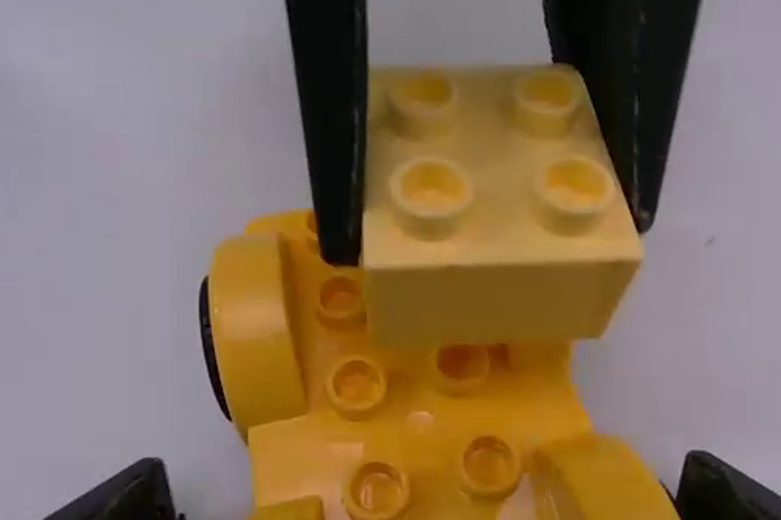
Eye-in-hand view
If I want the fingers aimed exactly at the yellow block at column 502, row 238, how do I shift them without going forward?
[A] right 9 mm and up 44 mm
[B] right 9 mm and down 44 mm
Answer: A
